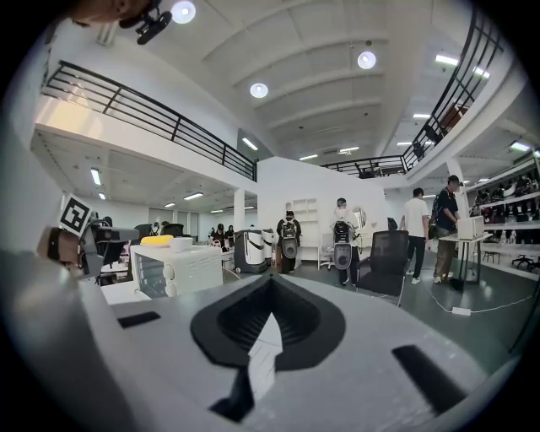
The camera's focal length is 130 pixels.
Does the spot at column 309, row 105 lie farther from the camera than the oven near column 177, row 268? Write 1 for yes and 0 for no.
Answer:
1
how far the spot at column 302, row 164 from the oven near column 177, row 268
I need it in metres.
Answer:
3.954 metres
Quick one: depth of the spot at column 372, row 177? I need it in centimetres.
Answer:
375.7 centimetres
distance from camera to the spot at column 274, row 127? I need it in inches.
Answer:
194.6 inches
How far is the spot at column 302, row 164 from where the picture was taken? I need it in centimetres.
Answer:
370.6 centimetres
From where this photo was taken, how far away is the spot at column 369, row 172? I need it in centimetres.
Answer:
380.7 centimetres
